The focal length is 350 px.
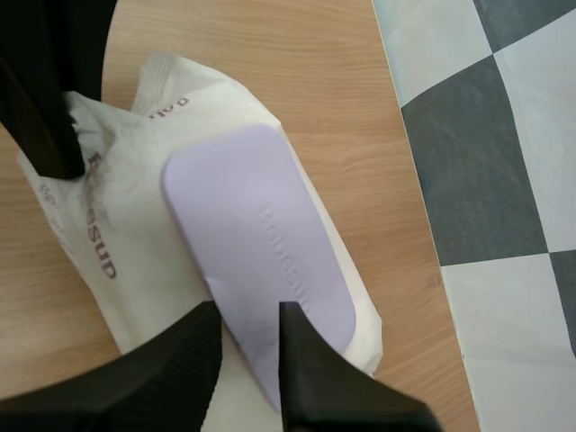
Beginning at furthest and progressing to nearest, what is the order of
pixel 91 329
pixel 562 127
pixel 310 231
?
pixel 562 127, pixel 91 329, pixel 310 231

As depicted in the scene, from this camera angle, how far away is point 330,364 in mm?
72

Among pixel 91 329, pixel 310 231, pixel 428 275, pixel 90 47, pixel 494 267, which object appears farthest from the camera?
pixel 428 275

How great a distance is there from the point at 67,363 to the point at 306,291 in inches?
5.14

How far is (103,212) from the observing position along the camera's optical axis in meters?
0.123

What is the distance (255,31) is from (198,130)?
17.3 cm

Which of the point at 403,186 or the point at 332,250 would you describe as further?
the point at 403,186

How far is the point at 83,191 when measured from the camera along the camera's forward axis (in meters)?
0.133

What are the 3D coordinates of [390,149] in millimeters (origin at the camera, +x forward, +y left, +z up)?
(312, -89, 62)

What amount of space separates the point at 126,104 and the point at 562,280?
1.019ft

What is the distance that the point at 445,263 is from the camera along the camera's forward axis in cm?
30.9

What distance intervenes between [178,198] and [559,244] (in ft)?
0.822

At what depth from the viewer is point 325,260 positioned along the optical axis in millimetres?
162

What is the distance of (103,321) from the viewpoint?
0.616 ft

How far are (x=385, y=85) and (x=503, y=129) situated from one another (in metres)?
0.112

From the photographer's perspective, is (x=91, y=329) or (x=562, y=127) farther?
(x=562, y=127)

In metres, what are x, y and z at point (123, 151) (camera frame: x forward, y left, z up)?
(0.128, 0.061, 0.025)

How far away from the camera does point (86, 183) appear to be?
13.2 cm

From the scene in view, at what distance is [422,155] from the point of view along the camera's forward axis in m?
0.321

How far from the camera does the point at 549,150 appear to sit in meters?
0.237

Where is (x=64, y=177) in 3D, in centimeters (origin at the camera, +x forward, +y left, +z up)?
(13.2, 8.6, 1.6)

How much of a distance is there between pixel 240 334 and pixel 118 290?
0.162 feet
